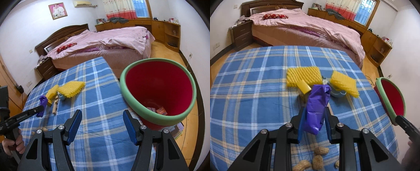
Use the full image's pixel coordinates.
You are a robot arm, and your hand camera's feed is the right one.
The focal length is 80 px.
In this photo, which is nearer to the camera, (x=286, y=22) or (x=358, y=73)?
(x=358, y=73)

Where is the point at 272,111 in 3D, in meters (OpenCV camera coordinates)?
(-0.081, 0.048, 0.140)

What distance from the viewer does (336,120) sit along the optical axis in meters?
0.086

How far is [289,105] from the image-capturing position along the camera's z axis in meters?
0.157

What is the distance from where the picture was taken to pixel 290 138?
0.207 feet

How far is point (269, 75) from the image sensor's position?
0.189 meters

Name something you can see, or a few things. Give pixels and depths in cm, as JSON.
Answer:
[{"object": "pink bed", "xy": [310, 30], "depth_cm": 76.9}, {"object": "crumpled purple plastic bag", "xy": [316, 106], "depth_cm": 11.6}, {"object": "blue plaid table", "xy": [247, 93], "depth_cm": 14.5}, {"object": "small blue cup", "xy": [337, 93], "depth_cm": 18.2}]

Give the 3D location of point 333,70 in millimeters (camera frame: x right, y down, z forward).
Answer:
(57, -46, 261)

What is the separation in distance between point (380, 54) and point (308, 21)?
86.58 inches

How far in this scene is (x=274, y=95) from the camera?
0.528ft

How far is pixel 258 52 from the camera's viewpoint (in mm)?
239

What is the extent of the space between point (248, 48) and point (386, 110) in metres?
1.876

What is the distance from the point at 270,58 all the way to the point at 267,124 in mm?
194

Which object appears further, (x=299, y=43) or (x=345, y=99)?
(x=299, y=43)

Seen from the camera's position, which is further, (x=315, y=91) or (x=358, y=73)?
(x=358, y=73)

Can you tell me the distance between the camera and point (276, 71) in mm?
203

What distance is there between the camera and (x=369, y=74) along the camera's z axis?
1518 mm

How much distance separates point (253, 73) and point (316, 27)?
84.4cm
